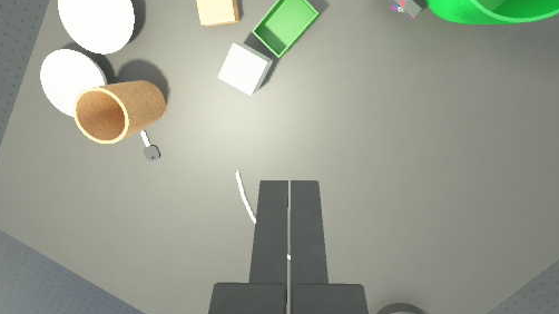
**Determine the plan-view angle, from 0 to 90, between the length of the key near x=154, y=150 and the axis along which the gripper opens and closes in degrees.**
76°.

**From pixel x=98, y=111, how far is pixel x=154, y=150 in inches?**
3.8 inches.

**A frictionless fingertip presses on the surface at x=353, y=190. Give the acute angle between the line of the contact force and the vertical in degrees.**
0°.

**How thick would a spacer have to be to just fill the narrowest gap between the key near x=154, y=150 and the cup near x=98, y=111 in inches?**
0.5 inches.

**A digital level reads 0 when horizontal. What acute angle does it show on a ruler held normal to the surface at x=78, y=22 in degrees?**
43°.

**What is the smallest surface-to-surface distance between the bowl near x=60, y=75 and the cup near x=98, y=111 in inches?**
0.3 inches.

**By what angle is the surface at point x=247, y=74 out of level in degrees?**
0°.

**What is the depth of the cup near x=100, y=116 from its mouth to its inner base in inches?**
3.3 inches.

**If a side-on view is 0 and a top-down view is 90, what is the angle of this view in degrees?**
67°.

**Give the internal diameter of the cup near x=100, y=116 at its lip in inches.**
2.4 inches.

